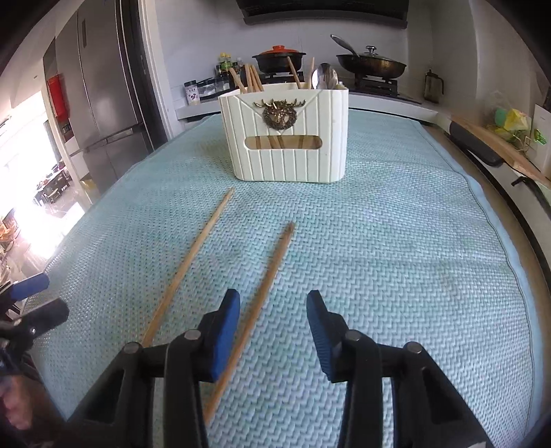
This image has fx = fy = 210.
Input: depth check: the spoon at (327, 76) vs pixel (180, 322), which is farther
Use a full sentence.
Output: Of the two, the spoon at (327, 76) and pixel (180, 322), the farther is the spoon at (327, 76).
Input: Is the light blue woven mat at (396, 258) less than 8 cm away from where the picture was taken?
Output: No
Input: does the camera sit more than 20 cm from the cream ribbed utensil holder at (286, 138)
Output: Yes
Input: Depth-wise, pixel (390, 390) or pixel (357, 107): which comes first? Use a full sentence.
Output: Out of pixel (390, 390) and pixel (357, 107), closest to the camera is pixel (390, 390).
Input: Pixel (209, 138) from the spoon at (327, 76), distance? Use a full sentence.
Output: The distance from pixel (209, 138) to the spoon at (327, 76) is 34.0 cm.
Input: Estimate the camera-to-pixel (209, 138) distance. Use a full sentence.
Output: In this image, the depth of pixel (209, 138) is roughly 48.0 cm.
